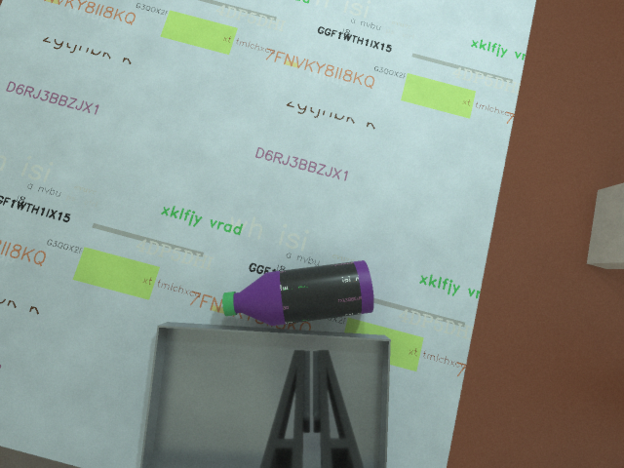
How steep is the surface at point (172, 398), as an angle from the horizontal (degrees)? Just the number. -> 0
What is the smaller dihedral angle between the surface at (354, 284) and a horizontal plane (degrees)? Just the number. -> 11
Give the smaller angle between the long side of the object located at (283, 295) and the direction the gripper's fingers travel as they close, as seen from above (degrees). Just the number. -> 7
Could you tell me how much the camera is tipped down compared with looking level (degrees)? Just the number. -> 83
